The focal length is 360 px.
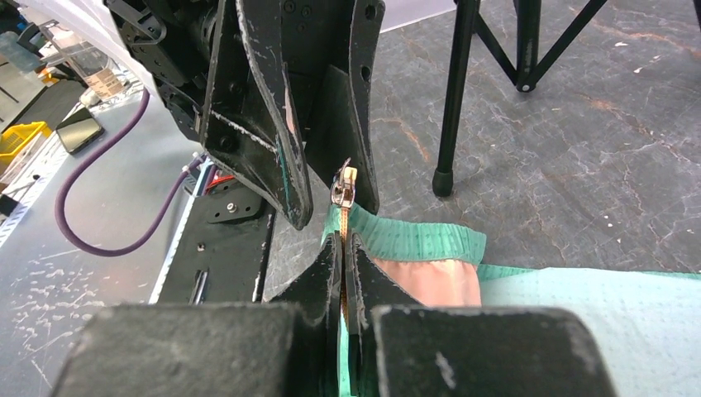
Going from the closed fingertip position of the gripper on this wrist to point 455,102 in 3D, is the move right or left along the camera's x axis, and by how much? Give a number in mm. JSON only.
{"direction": "right", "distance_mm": 84}

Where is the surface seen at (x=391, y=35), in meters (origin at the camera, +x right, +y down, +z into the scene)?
(0.064, -0.246, 0.536)

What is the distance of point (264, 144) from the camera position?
169 millimetres

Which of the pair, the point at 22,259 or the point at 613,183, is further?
the point at 22,259

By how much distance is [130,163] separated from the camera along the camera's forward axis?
56.0cm

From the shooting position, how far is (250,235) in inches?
14.85

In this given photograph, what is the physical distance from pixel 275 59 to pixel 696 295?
273mm

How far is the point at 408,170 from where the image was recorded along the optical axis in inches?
14.25

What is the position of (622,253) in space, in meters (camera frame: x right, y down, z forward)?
(0.193, 0.038, 0.250)

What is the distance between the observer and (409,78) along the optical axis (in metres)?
0.457

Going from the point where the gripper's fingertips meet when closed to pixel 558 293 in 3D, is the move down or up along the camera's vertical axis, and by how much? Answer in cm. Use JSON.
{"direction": "down", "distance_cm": 4.6}

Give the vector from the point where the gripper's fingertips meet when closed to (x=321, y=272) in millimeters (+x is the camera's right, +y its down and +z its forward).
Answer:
(-6, 4, -50)

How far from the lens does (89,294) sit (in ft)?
1.329

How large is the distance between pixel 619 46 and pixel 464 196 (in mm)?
243

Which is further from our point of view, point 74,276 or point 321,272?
point 74,276

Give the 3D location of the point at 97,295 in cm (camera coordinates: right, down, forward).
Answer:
(-28.3, 10.8, 39.9)

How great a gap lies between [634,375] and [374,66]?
0.433 metres

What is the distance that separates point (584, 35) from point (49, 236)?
0.745 metres

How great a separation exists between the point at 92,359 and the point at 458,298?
6.95 inches

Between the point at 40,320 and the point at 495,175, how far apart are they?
51.8 cm

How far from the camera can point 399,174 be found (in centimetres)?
36.4

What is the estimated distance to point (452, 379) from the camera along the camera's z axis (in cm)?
3.0

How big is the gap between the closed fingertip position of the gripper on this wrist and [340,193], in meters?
0.022

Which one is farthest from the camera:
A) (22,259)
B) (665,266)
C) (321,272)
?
(22,259)

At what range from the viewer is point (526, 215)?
0.956ft

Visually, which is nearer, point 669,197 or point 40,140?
point 669,197

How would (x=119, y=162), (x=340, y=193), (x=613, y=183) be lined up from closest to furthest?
(x=340, y=193), (x=613, y=183), (x=119, y=162)
